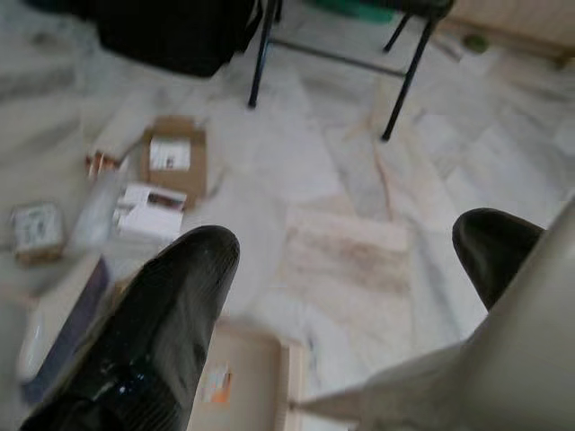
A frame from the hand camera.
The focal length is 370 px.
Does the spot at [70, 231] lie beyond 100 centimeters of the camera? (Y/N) N
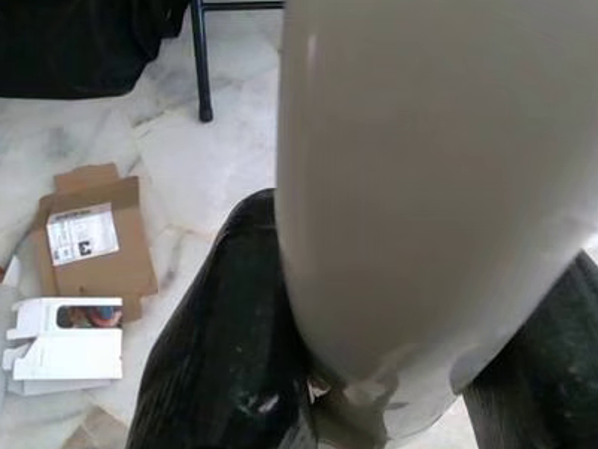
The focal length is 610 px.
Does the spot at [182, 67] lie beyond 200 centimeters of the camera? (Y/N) N
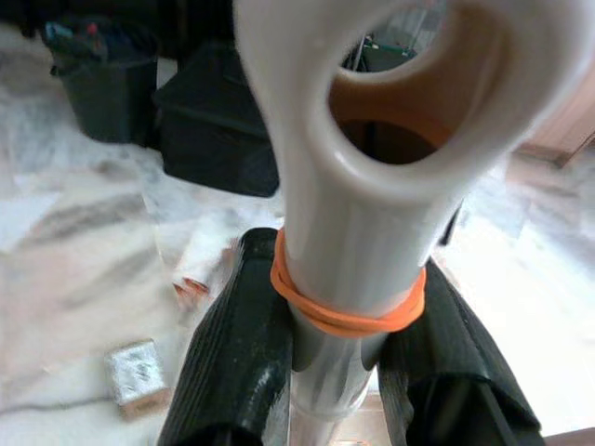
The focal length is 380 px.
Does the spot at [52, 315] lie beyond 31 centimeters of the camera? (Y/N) Y
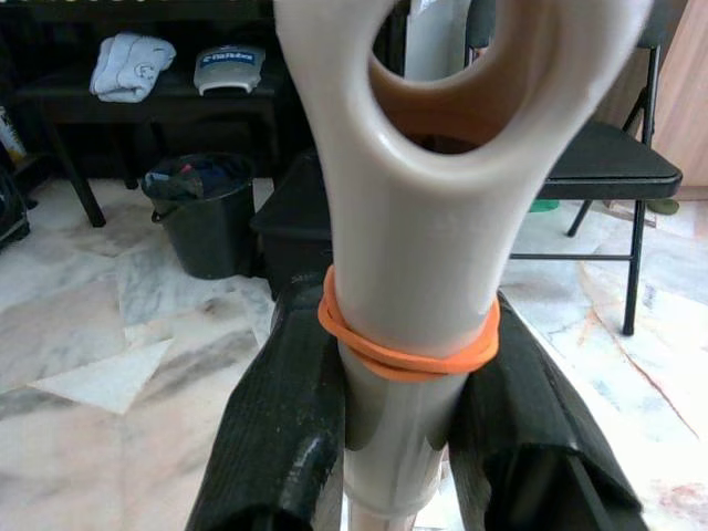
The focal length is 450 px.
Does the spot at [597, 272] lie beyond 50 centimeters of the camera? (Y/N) Y
